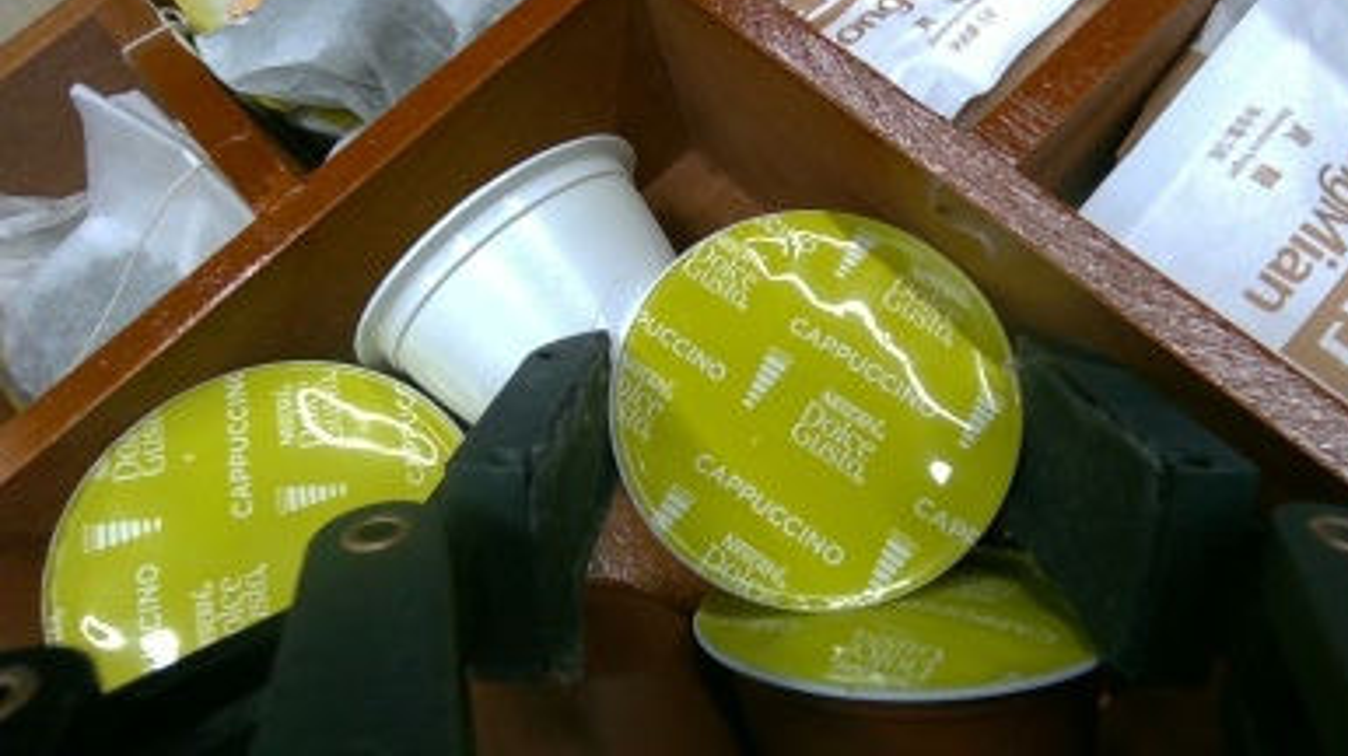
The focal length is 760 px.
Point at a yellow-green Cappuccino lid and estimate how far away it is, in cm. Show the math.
Pixel: (817, 397)
Endpoints: (817, 211), (817, 607)
Span in the image = 607 - 211 = 396 px
Actual span ≈ 5.3 cm
Distance from the camera = focal length * actual span / span in the image = 760 * 5.3 / 396 = 10.2 cm
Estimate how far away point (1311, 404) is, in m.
0.08
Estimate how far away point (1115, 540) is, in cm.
6.8
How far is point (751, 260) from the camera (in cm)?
10.6
